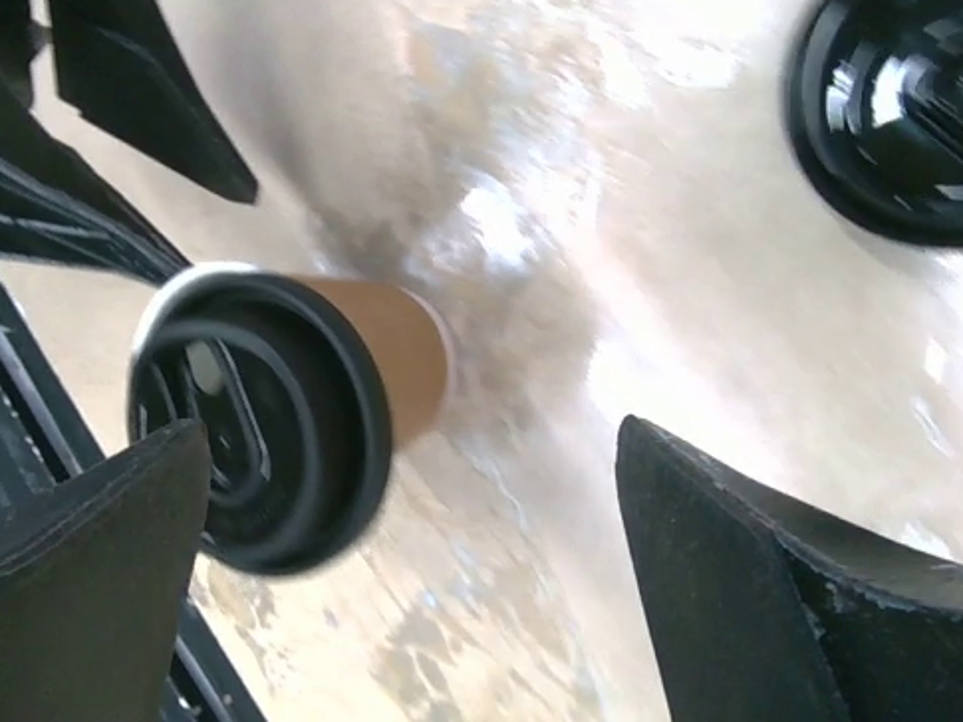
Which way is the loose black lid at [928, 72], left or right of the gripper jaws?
Right for the loose black lid at [928, 72].
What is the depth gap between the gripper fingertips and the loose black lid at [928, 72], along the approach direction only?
That'd be 10.9 cm.
